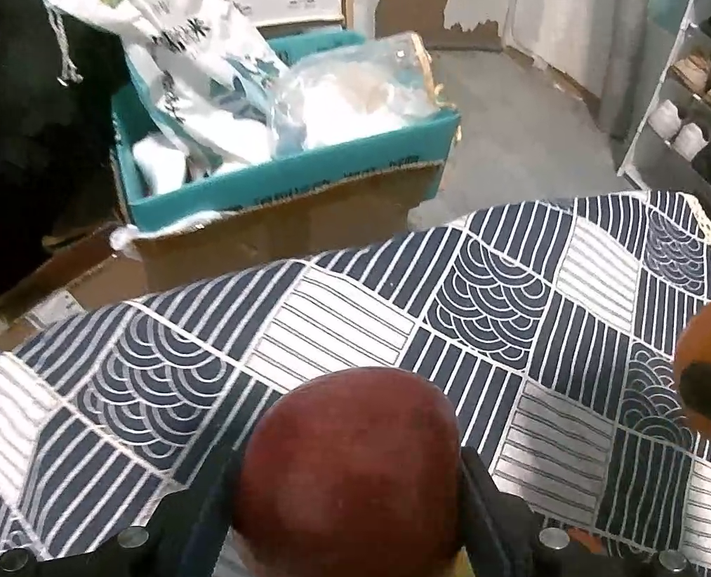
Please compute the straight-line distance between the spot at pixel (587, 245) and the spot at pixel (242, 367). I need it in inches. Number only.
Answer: 10.1
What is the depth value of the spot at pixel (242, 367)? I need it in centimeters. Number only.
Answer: 22.2
